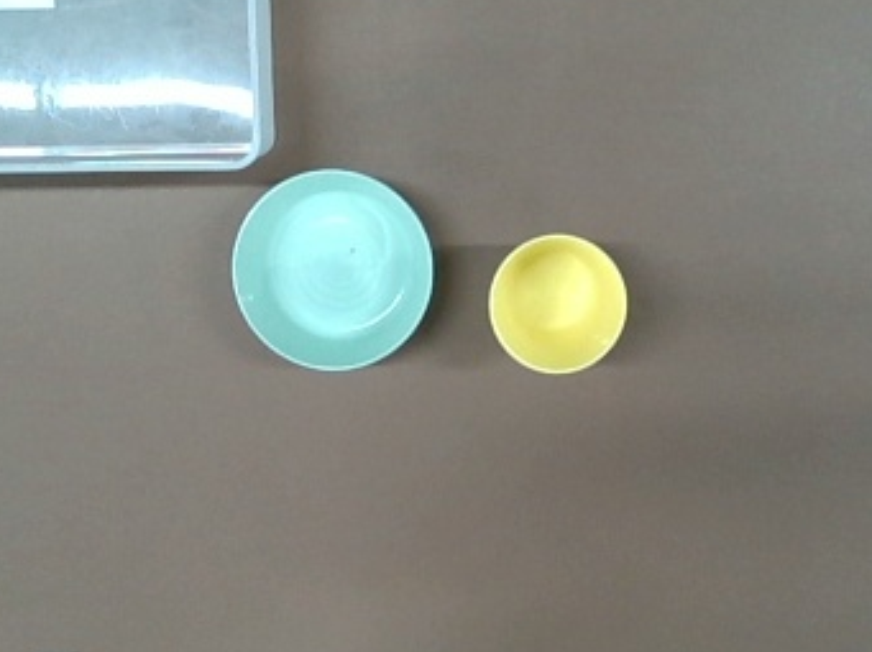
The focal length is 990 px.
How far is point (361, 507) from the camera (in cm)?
65.8
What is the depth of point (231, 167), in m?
0.567
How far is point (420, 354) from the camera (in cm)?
64.1
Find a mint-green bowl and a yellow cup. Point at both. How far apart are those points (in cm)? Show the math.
Mint-green bowl: pixel (333, 269), depth ~ 63.2 cm
Yellow cup: pixel (558, 302), depth ~ 59.0 cm
Difference across the image ~ 14.0 cm
Depth difference = 63.2 - 59.0 = 4.2 cm
Total distance = sqrt(difference across the image**2 + depth difference**2) = sqrt(14.0**2 + 4.2**2) = 14.6 cm
